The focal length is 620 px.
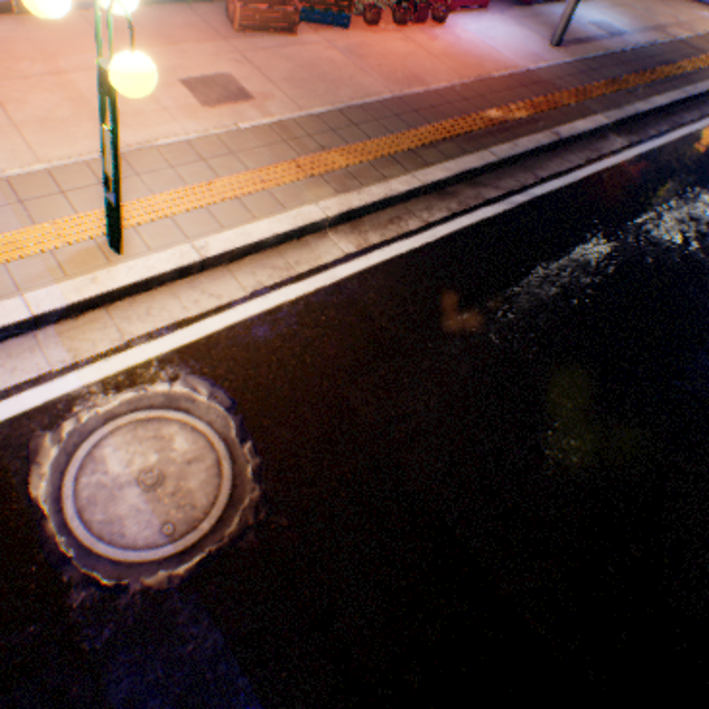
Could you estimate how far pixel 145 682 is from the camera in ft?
12.2

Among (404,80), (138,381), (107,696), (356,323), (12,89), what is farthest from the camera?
(404,80)

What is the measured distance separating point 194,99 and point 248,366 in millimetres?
3660

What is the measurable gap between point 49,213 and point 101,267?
31.3 inches

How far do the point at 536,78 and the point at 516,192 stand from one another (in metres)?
3.18

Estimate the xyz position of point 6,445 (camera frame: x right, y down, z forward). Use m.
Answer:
(-2.26, 0.55, 4.30)

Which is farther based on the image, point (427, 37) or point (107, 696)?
point (427, 37)

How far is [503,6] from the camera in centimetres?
1118

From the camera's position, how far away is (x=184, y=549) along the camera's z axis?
4.16 meters

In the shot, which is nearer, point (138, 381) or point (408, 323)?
point (138, 381)

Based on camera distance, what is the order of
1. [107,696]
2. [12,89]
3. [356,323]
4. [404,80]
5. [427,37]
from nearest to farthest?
[107,696] → [356,323] → [12,89] → [404,80] → [427,37]

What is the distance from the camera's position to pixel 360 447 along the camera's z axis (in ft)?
15.9

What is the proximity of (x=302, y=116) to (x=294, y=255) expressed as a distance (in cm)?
225

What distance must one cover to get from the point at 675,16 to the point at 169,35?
40.4 ft

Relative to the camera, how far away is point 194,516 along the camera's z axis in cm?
429

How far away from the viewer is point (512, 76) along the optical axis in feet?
30.1

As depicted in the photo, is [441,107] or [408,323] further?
[441,107]

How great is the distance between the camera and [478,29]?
33.2ft

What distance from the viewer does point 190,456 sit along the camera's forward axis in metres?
4.52

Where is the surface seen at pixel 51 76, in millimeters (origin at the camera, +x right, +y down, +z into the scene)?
(-3341, -3082, 6546)

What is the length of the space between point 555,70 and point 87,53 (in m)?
7.23

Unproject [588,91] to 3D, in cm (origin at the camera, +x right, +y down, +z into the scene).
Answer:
(386, -431, 942)

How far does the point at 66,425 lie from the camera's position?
446cm
